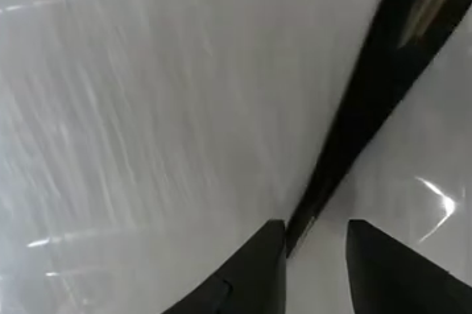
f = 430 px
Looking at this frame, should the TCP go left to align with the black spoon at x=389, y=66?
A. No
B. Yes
A
